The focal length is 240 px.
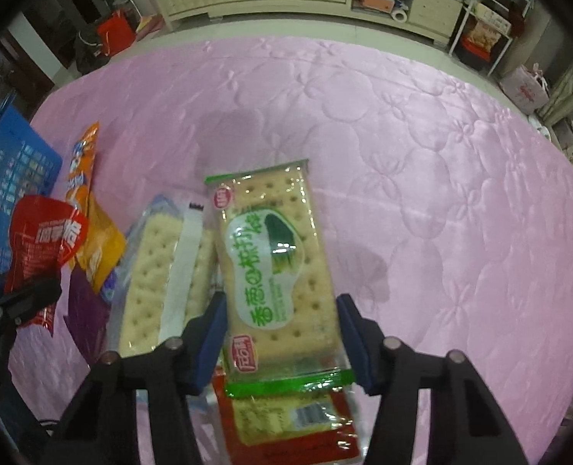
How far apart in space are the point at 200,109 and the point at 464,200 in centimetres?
22.2

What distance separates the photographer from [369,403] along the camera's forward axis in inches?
4.20

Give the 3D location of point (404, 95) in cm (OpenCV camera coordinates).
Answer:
(10.4, -12.1, 16.2)

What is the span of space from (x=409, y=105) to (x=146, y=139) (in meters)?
0.228

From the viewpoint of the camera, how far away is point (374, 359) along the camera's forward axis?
67 millimetres

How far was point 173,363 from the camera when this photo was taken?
6.1cm

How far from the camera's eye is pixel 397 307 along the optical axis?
12.2 cm

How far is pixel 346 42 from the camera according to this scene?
0.186 meters

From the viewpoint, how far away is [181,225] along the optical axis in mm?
113

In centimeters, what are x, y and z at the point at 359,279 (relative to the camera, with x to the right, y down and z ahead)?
(4.2, 2.7, 12.8)

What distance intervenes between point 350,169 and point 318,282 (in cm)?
8.0

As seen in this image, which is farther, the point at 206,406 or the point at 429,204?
the point at 429,204

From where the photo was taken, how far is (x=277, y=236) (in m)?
0.113

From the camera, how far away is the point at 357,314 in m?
0.093

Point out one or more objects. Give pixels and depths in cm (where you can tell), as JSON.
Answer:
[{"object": "green-edged cracker pack", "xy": [277, 268], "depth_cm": 10.9}, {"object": "clear cracker pack", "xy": [154, 280]}, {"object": "red-edged packet", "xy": [293, 422], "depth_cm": 9.3}, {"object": "pink quilted cloth", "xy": [416, 169], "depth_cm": 14.4}]

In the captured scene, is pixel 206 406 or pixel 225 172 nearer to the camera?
pixel 206 406

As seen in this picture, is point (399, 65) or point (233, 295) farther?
point (399, 65)

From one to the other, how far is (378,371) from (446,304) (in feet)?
0.303
